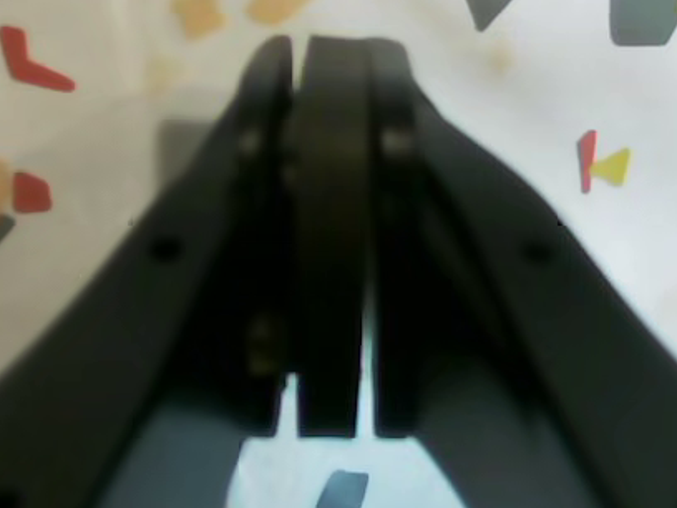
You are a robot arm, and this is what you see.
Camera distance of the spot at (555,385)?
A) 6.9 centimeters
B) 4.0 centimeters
A
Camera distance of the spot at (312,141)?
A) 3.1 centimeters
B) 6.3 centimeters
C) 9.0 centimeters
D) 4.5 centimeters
C
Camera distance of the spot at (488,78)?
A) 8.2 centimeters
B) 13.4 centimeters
B
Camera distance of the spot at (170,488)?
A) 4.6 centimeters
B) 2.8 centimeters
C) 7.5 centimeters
C
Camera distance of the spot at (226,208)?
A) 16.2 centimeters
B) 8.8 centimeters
B
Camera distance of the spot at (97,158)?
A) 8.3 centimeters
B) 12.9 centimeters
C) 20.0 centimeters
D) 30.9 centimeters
B
